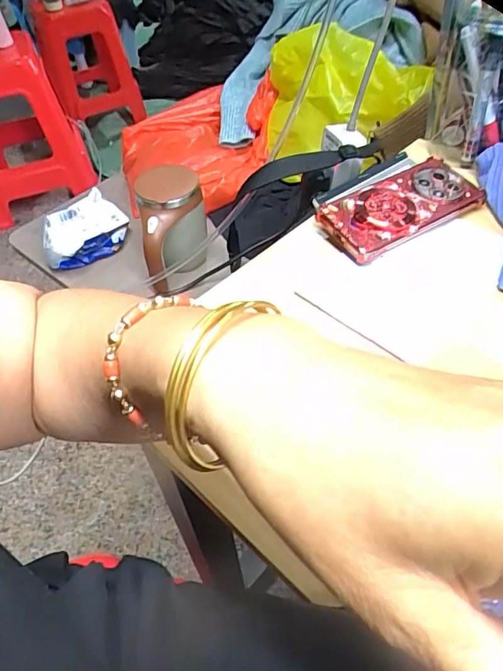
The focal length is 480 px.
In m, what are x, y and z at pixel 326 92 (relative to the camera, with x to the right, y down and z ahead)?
(0.105, -0.340, 0.676)

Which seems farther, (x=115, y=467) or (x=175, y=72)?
(x=175, y=72)

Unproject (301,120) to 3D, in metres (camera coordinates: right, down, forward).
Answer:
(0.073, -0.314, 0.705)

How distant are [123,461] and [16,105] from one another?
54.80 inches

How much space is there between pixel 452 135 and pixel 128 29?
2203mm

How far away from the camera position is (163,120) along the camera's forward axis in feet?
2.802

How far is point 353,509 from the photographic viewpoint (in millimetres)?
104

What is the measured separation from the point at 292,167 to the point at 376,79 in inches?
7.90

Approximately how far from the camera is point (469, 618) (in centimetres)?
10.5

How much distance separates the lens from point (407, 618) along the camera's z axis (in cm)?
10.4

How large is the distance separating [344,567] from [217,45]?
2699mm

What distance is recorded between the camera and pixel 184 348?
15.1 cm

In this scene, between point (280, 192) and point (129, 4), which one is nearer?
point (280, 192)

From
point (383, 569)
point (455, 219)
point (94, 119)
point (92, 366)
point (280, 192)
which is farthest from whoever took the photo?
point (94, 119)

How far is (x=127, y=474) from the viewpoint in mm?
1091

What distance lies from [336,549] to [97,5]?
220.6 centimetres

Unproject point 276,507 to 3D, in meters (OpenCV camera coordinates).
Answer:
(0.006, 0.041, 0.116)

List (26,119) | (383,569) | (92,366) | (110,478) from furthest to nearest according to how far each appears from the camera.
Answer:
(26,119) → (110,478) → (92,366) → (383,569)

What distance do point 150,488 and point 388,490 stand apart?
105.0 cm

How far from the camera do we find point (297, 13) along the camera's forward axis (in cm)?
82.0

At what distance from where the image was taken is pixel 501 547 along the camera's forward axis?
0.291 ft

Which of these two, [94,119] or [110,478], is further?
[94,119]

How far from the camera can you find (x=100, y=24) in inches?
69.54
